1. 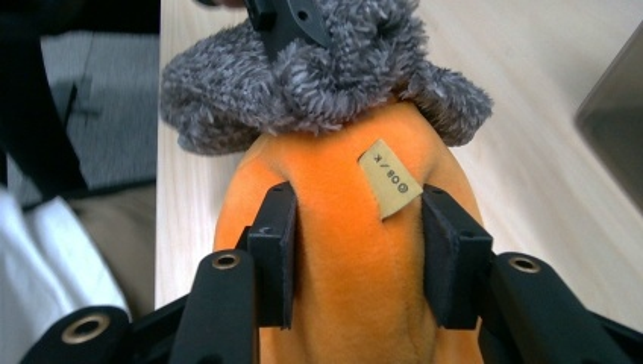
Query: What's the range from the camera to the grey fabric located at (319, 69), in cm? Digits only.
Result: 8.9
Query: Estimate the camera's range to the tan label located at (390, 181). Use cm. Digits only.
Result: 8.5
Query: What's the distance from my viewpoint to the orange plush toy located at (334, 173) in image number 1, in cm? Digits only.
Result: 9.2
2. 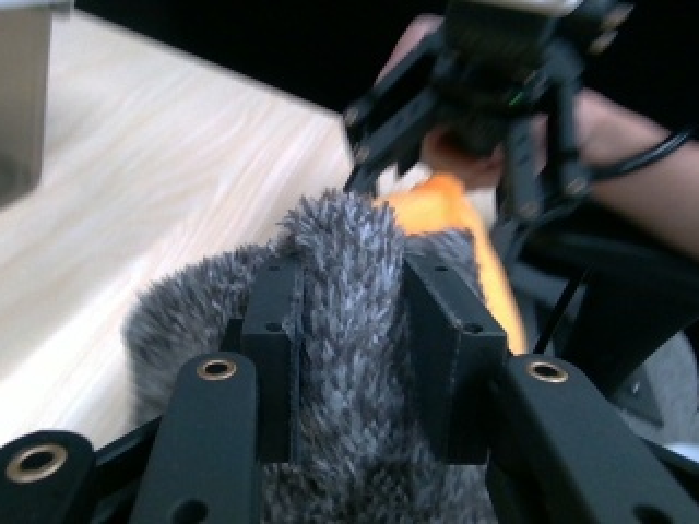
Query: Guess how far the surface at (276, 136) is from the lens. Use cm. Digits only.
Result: 44.4
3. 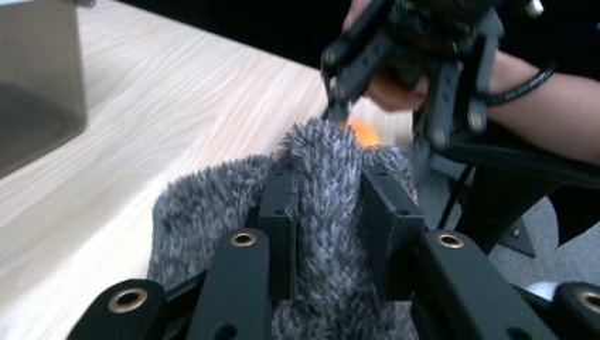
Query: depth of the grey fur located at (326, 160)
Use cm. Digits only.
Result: 10.6
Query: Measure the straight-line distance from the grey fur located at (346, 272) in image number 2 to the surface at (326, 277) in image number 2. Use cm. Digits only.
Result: 0.4
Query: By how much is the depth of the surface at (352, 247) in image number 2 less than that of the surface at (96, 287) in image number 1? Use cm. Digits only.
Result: 14.6
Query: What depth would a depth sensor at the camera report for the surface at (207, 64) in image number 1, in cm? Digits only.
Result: 12.1
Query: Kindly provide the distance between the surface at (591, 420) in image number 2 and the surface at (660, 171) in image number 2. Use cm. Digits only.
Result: 35.5
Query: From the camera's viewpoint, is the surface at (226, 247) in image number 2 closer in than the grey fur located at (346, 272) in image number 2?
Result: No
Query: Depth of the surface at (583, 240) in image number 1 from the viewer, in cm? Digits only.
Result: 21.9
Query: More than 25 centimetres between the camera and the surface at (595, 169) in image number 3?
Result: Yes
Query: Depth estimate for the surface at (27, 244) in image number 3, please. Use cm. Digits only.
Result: 19.5
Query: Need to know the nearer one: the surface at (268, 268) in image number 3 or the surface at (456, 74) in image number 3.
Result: surface at (268, 268) in image number 3
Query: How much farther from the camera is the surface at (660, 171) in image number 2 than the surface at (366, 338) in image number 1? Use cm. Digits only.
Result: 26.9
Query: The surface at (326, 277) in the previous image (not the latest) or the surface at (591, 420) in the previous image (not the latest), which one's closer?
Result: surface at (591, 420) in the previous image (not the latest)
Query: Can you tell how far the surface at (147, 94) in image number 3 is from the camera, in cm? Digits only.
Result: 34.3
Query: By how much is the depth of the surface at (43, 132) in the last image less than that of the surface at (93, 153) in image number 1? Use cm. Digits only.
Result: 85.2
